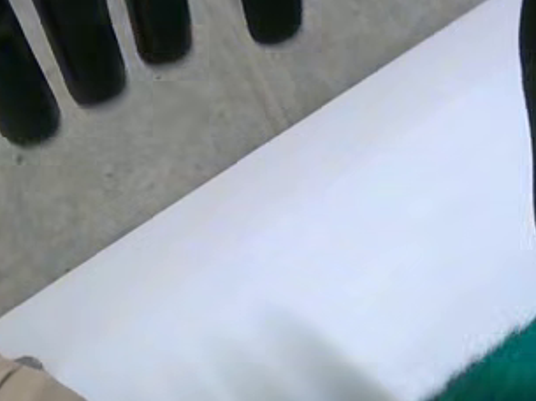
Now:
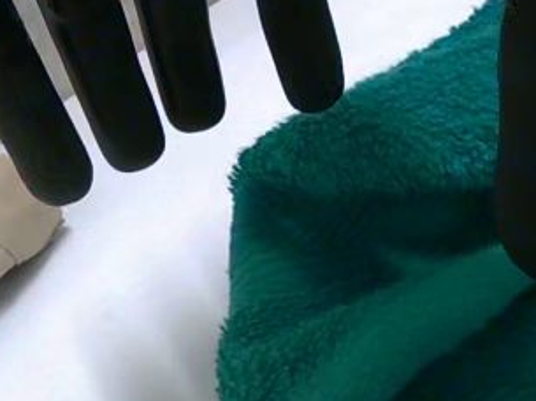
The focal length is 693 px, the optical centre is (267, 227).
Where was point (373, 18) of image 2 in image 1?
[434, 198]
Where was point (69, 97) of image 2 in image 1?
[105, 247]
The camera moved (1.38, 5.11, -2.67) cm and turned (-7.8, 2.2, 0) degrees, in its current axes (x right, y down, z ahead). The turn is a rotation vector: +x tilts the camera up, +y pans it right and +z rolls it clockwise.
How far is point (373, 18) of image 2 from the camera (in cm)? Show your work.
In image 1: (434, 198)
Lens distortion: small
With the camera's turn undone = (434, 198) rotated by (7.8, -2.2, 0) degrees = (408, 103)
Shift in y = 103 - 18 = 85 px
Pixels from centre = 103 - 227 = -124 px
Depth = (focal length × move down - pixels from centre × move ahead) / shift = (693 × 5.11 - (-124) × (-2.67)) / 85 = (3541.23 - 331.08) / 85 = 3210.15 / 85 = 37.8 cm
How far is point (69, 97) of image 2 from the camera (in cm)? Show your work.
In image 1: (105, 247)
Lens distortion: small
With the camera's turn undone = (105, 247) rotated by (7.8, -2.2, 0) degrees = (76, 152)
Shift in y = 152 - 97 = 55 px
Pixels from centre = 152 - 227 = -75 px
Depth = (focal length × move down - pixels from centre × move ahead) / shift = (693 × 5.11 - (-75) × (-2.67)) / 55 = (3541.23 - 200.25) / 55 = 3340.98 / 55 = 60.7 cm
